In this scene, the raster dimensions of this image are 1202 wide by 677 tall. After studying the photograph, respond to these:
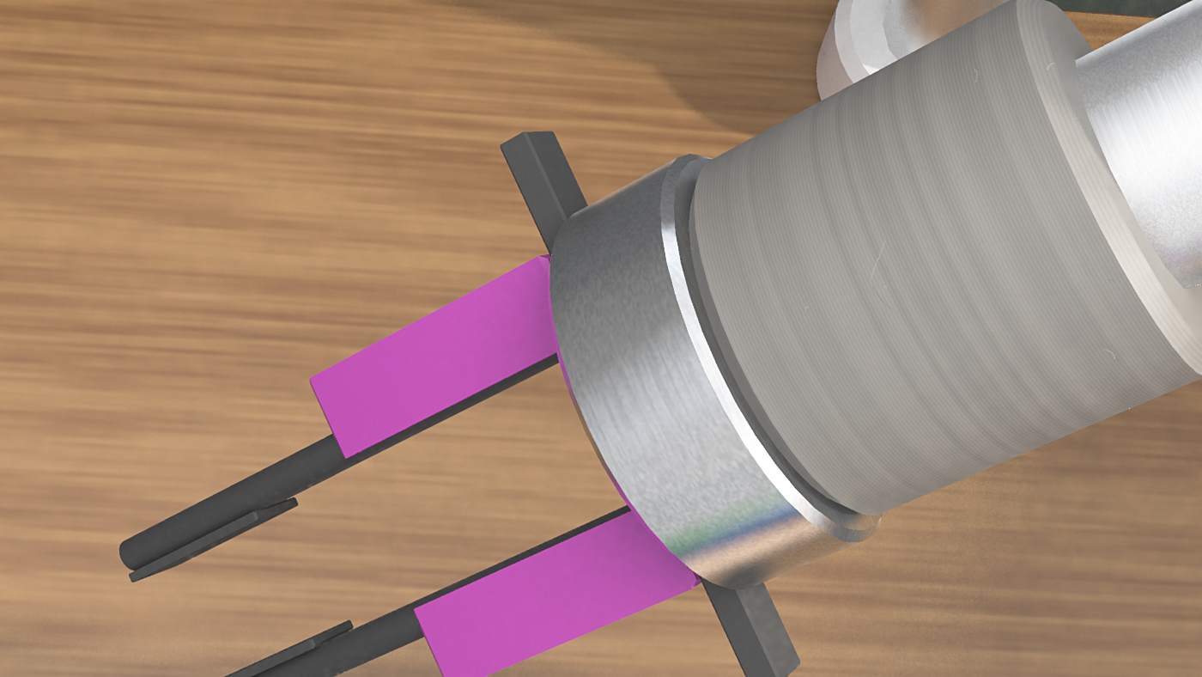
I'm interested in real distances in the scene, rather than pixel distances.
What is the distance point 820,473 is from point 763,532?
14 mm

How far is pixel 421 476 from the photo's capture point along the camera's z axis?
21.24 inches

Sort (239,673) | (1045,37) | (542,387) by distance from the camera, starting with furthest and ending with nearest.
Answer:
(542,387) > (239,673) > (1045,37)

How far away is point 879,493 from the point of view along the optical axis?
300 millimetres

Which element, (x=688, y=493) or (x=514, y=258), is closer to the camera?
(x=688, y=493)

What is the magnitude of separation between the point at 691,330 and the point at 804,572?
0.868 feet

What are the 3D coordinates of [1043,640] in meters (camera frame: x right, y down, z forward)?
(0.129, 0.088, 0.540)

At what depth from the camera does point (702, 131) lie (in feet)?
1.947

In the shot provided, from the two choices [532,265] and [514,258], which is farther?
[514,258]

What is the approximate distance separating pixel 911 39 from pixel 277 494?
0.279 meters

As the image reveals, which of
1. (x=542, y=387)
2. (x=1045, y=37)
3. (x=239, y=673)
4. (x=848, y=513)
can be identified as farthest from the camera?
(x=542, y=387)

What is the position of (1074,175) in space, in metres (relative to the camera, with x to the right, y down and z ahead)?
(0.068, -0.023, 0.265)

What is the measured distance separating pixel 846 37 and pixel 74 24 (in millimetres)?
242

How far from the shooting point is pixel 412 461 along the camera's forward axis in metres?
0.541

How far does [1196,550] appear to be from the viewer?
555 millimetres

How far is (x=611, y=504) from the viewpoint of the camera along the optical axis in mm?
542

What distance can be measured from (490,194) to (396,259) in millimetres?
37

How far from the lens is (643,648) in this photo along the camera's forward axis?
52.7 cm

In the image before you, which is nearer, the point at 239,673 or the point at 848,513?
the point at 848,513

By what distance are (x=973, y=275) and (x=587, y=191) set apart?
1.036ft

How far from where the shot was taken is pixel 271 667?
1.200 feet

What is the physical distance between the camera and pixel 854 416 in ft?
0.939

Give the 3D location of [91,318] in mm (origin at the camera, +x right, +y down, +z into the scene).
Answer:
(-150, -6, 548)
